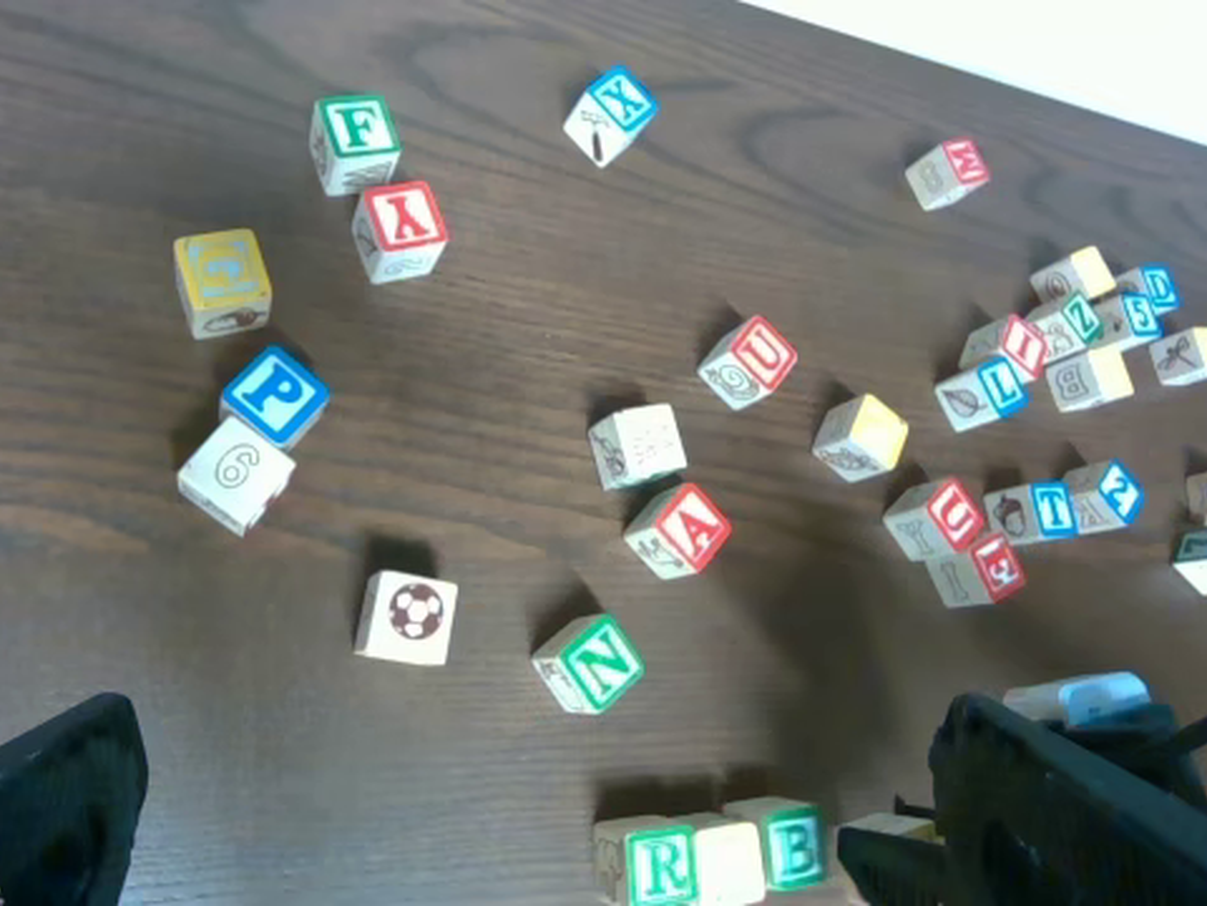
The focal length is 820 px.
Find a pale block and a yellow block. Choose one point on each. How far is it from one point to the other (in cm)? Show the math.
Pale block: at (411, 602), depth ≈ 30.5 cm
Yellow block: at (220, 268), depth ≈ 31.1 cm
Gap in the image plane ≈ 14.7 cm
Depth gap = 31.1 - 30.5 = 0.6 cm
Total distance = √(gap in the image plane² + depth gap²) = √(14.7² + 0.6²) = 14.7 cm
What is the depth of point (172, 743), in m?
0.291
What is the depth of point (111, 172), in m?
0.337
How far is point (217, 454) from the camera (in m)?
0.293
